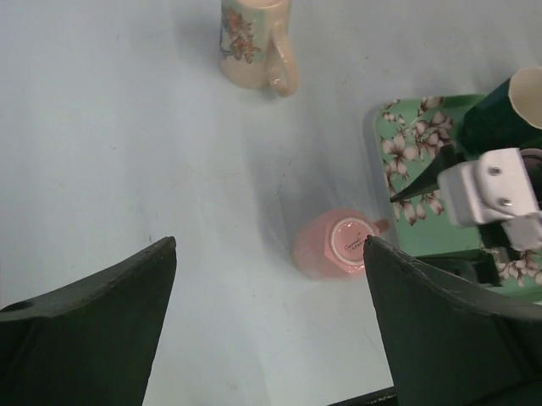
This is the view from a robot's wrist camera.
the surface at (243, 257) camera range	418 millimetres
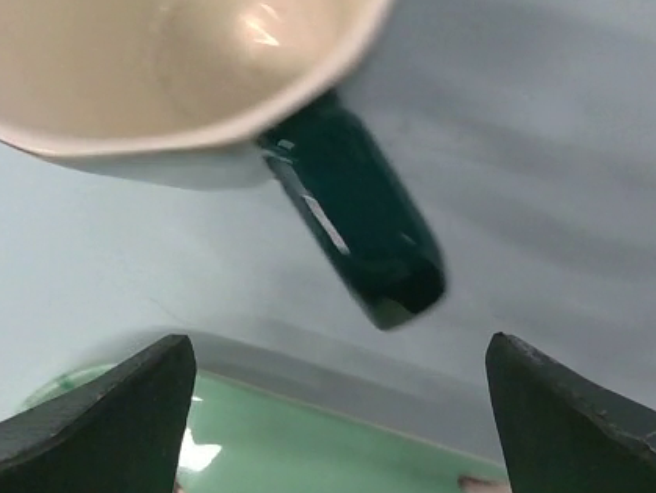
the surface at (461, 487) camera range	187 millimetres
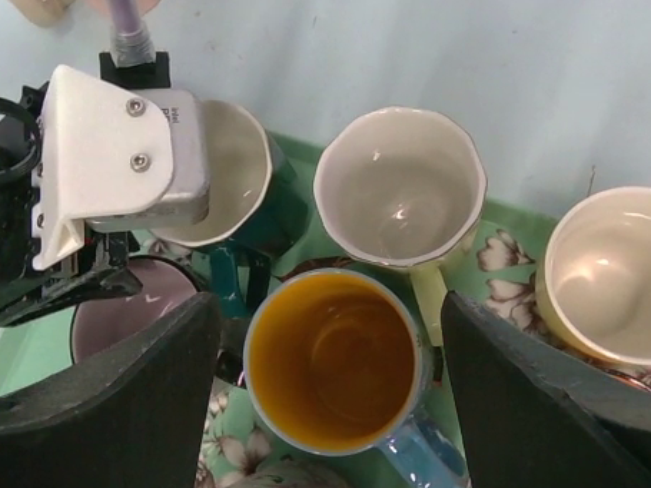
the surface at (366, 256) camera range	267 millimetres
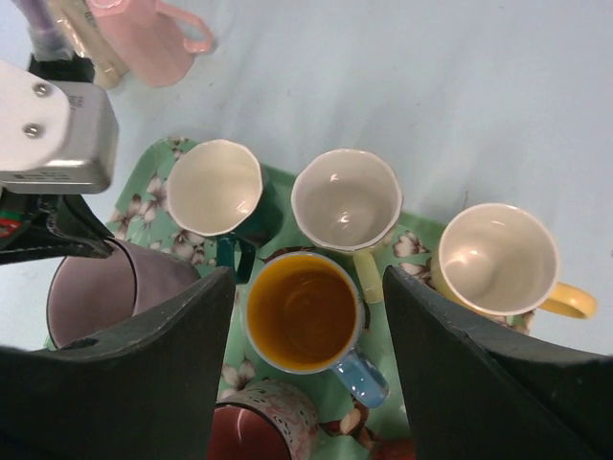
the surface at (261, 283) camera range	282 millimetres
